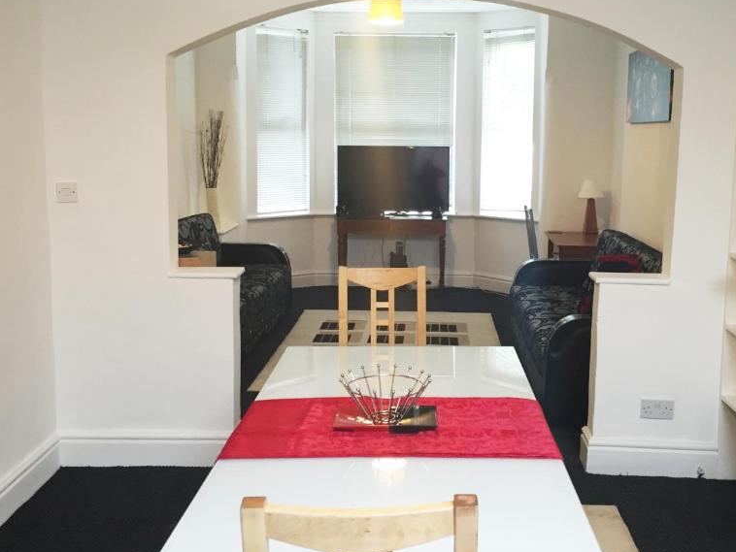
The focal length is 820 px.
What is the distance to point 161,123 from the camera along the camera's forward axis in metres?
3.55

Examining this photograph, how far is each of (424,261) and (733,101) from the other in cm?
484

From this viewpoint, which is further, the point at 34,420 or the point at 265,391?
the point at 34,420

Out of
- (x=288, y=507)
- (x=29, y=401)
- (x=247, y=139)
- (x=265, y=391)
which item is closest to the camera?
(x=288, y=507)

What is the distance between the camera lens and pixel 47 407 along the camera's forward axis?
12.1 ft

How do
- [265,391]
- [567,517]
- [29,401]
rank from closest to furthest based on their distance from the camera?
[567,517]
[265,391]
[29,401]

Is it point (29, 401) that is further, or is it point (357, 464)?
point (29, 401)

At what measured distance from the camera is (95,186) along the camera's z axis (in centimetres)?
361

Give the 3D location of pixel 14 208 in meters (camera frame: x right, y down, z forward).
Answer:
(-1.40, -0.27, 3.34)

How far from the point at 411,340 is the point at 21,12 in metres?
3.42

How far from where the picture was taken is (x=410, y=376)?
104 inches

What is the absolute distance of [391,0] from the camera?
5713 mm

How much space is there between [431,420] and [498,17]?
605cm

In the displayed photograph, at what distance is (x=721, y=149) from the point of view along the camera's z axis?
132 inches

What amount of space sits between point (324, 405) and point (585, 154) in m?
5.03

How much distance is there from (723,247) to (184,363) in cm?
241

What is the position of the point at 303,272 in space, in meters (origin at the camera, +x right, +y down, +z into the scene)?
(-0.63, -0.04, 8.07)

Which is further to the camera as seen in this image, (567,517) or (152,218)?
(152,218)

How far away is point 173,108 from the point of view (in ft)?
11.9

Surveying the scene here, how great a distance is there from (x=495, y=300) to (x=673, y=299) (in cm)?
389

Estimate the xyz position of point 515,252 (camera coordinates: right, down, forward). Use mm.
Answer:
(1375, -217, 7604)

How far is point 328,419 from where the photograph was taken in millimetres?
2254

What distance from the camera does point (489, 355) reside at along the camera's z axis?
9.51 ft
